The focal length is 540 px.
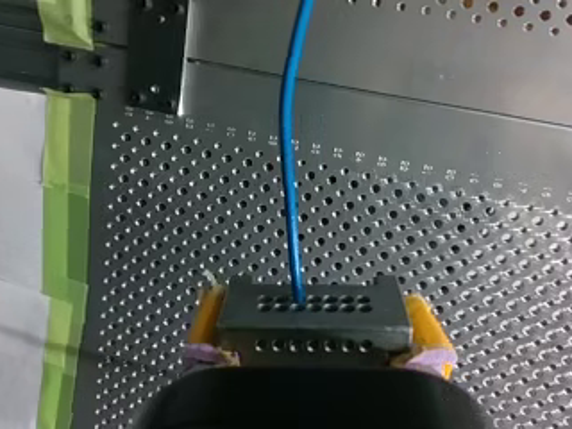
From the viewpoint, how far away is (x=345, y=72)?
459 millimetres

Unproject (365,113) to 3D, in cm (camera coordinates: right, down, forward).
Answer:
(6.9, -8.7, 46.4)

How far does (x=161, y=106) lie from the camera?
0.498m

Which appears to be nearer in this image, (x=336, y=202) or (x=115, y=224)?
(x=336, y=202)

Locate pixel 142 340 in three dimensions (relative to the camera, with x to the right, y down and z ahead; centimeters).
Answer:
(-15.2, 13.4, 57.4)

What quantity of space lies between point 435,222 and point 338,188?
91mm

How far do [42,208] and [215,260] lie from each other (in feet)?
0.616

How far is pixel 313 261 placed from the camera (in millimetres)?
509

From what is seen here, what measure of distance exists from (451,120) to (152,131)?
0.270 m

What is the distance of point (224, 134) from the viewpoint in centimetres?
49.7

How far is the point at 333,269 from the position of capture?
50.5 centimetres

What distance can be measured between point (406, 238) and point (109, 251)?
297 mm

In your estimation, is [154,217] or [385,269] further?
[154,217]

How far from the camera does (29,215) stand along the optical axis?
0.566 m

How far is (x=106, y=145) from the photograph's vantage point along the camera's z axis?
0.526 meters

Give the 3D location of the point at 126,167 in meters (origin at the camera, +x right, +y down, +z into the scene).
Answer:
(-0.154, -0.045, 0.527)

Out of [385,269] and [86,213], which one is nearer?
[385,269]

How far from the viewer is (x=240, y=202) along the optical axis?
1.680ft

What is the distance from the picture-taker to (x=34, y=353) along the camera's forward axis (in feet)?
1.998

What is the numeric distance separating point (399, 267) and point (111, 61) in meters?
0.324

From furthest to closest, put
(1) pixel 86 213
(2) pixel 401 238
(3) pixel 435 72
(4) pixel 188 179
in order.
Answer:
(1) pixel 86 213 → (4) pixel 188 179 → (2) pixel 401 238 → (3) pixel 435 72

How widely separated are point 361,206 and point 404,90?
10.7 cm

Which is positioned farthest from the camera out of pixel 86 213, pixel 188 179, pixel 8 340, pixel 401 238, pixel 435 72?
pixel 8 340
